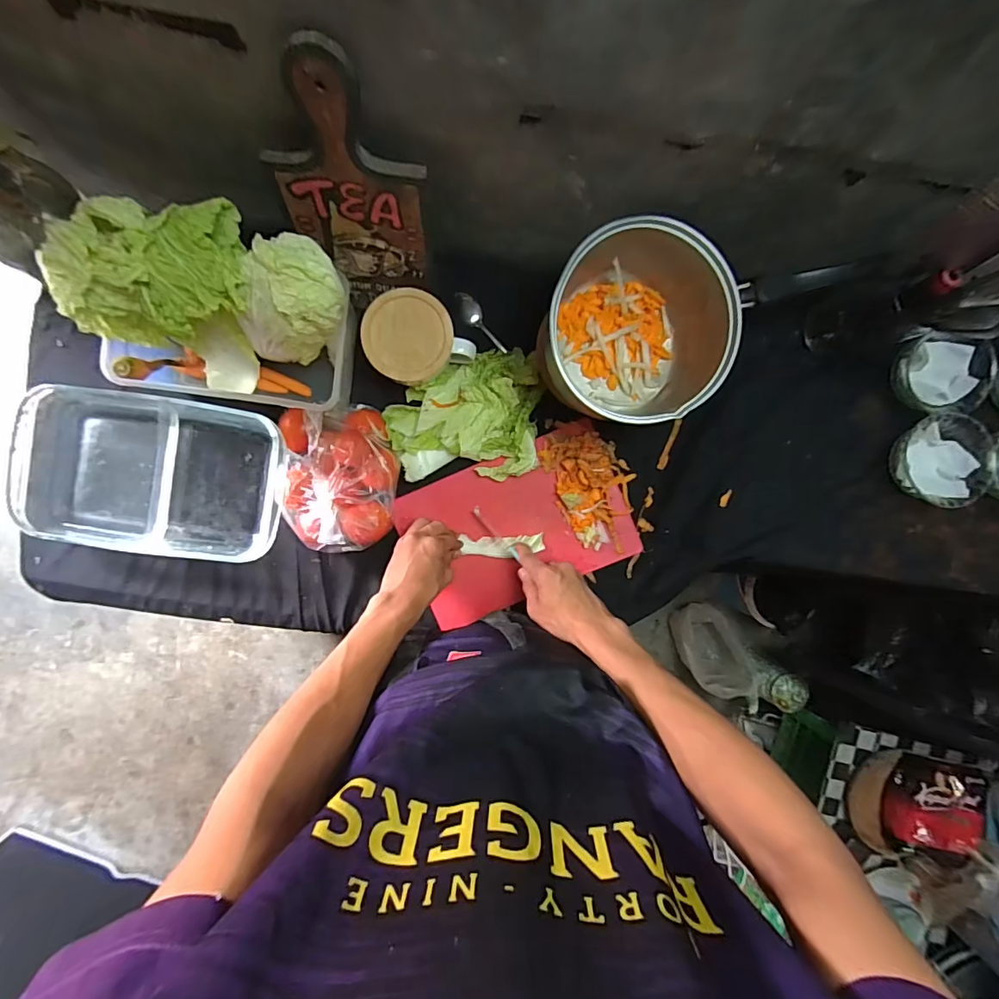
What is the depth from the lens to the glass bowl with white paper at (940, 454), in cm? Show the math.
Edge pixels: (889, 456), (990, 456)
True span parallel to the image plane ≈ 12.2 cm
Span in the image = 990 - 889 = 101 px
Focal length ≈ 490 px
Distance from the camera = focal length × true span / span in the image = 490 × 12.2 / 101 = 59.2 cm
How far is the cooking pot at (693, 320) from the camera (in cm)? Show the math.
Edge pixels: (538, 333), (742, 333)
True span parallel to the image plane ≈ 22.2 cm
Span in the image = 742 - 538 = 204 px
Distance from the camera = focal length × true span / span in the image = 490 × 22.2 / 204 = 53.3 cm
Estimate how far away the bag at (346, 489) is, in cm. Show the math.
Edge pixels: (346, 411), (346, 552)
True span parallel to the image plane ≈ 16.3 cm
Span in the image = 552 - 411 = 141 px
Distance from the camera = focal length × true span / span in the image = 490 × 16.3 / 141 = 56.6 cm
